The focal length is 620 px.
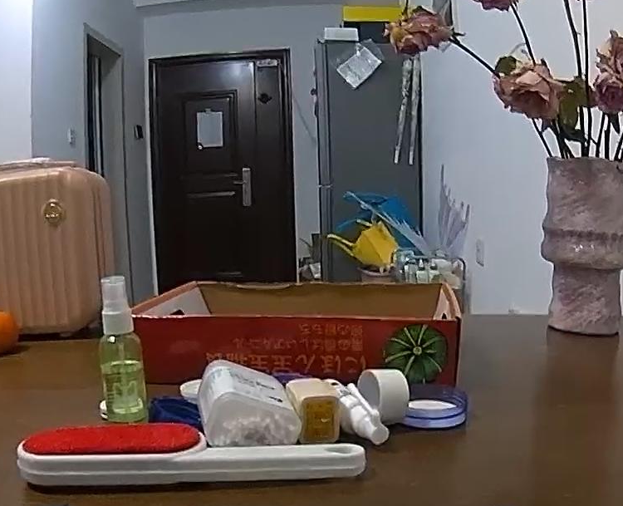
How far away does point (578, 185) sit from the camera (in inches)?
29.74

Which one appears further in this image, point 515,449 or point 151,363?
point 151,363

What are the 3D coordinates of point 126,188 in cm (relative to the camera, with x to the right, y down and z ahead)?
(-137.3, -51.5, 448.9)

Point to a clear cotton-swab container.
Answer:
[246,412]

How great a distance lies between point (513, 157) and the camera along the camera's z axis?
1755 millimetres

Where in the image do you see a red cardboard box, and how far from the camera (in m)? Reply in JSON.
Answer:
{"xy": [300, 335], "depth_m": 0.560}

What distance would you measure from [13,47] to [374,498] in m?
3.127

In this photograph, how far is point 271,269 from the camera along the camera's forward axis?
202.34 inches

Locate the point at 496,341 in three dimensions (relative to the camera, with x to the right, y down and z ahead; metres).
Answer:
(0.232, 0.106, 0.744)

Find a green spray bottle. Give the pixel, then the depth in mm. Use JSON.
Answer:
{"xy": [121, 366], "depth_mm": 425}

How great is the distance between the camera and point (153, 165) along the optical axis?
504.4cm

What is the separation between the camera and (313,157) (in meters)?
5.044

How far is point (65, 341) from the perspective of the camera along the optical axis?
0.783m

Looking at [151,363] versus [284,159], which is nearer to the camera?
[151,363]

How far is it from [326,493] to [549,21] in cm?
138.4

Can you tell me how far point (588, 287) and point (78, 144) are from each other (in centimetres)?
335.8

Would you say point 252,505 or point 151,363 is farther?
point 151,363

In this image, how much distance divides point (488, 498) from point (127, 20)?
4.821 metres

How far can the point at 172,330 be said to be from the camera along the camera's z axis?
0.576 meters

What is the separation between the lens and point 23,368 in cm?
65.4

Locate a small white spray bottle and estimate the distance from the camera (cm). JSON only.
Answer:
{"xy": [362, 414], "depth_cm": 43.6}
